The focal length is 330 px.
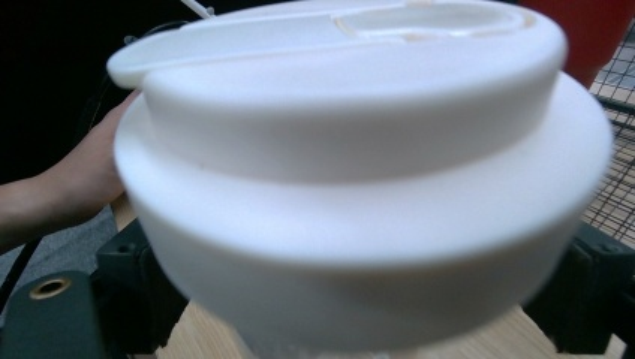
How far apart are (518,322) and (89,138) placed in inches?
13.92

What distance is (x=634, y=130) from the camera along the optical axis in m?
0.333

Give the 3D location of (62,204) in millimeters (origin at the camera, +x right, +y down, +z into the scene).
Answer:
(-214, 21, 272)

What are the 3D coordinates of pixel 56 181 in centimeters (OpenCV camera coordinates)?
(-21.9, 0.2, 27.2)

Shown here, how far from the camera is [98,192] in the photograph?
0.275 m

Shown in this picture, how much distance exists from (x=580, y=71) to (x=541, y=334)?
0.219 meters

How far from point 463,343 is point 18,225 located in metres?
0.345

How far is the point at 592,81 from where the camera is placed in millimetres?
284

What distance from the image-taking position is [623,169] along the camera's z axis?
289mm

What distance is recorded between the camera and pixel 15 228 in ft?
0.878

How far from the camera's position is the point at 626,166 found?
29.2 centimetres

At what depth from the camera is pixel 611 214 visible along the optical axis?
0.249 metres

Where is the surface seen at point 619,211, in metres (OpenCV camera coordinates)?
(0.235, 0.025, 0.251)

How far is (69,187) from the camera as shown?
27.1 cm

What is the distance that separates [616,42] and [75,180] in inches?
17.98

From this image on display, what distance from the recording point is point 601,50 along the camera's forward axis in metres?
0.260
